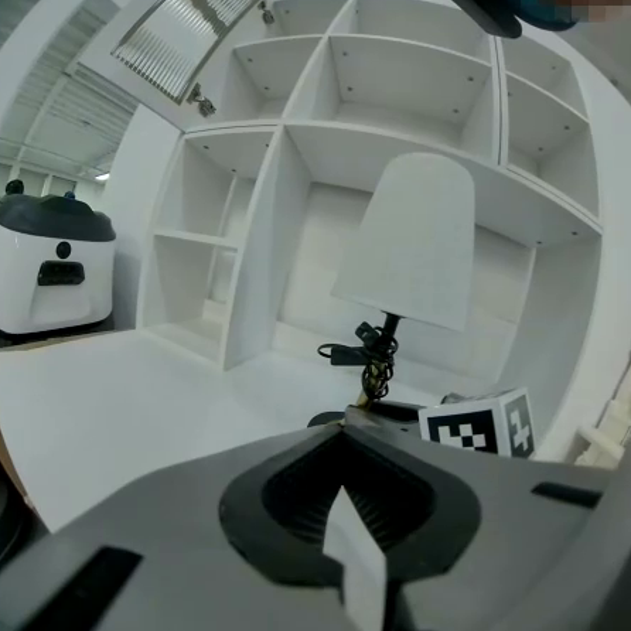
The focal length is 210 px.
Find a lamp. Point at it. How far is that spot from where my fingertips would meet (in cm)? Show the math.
Where the fingertips would meet: pixel (354, 414), depth ≈ 11.0 cm
Lamp: pixel (408, 244), depth ≈ 18.0 cm
Ahead = object depth - fingertip depth = 18.0 - 11.0 = 7.0 cm
Right of the fingertips ≈ 5.3 cm
Down from the fingertips ≈ -11.8 cm
Distance = √(ahead² + right² + down²) = √(7.0² + 5.3² + (-11.8)²) = 14.7 cm
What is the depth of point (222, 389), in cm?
33.7
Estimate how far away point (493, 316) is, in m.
0.539
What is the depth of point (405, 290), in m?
0.180
